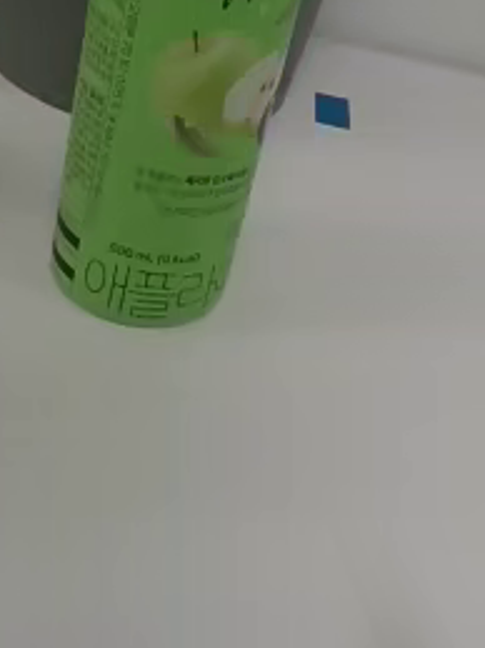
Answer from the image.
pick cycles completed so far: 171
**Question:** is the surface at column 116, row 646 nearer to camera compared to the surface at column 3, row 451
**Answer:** Yes.

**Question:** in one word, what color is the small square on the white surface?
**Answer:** blue

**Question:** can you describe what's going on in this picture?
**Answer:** a green can or bottle with fruit printed on it and korean lettering is near the top left, over a plain white surface. behind it is part of a dark grey rounded object, and a small blue square sits off to the right. the rest of the surface is empty.

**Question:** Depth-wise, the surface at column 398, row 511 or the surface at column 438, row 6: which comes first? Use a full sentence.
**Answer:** The nearer to the camera, of the surface at column 398, row 511 and the surface at column 438, row 6, is the surface at column 398, row 511.

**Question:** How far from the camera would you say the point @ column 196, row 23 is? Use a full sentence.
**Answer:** From where the picture was taken, the point @ column 196, row 23 is about 26.8 cm away.

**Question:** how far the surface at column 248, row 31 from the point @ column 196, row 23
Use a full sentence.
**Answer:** The straight-line distance between the surface at column 248, row 31 and the point @ column 196, row 23 is 1.6 cm.

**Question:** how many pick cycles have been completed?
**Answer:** 171 pick cycles have been completed so far.

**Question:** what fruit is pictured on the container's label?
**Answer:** green apples, one of them cut

